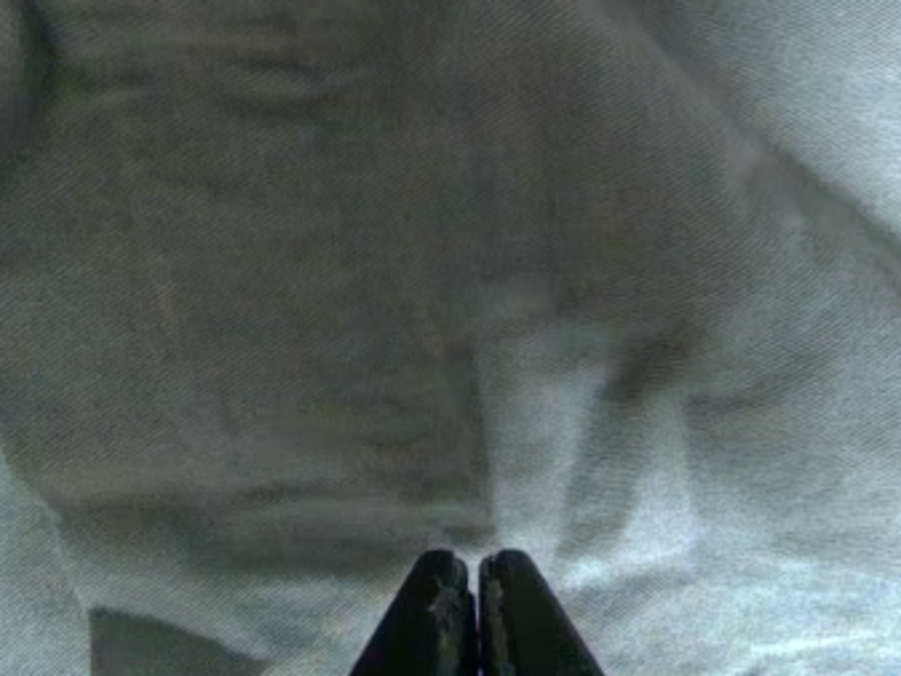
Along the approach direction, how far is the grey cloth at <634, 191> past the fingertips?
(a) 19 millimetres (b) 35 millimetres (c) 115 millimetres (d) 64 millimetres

b

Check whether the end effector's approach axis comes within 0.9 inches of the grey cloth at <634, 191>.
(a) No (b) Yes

a

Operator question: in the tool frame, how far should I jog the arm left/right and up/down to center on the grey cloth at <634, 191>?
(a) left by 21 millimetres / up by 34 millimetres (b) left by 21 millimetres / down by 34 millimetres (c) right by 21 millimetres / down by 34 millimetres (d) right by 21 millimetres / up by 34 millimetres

d

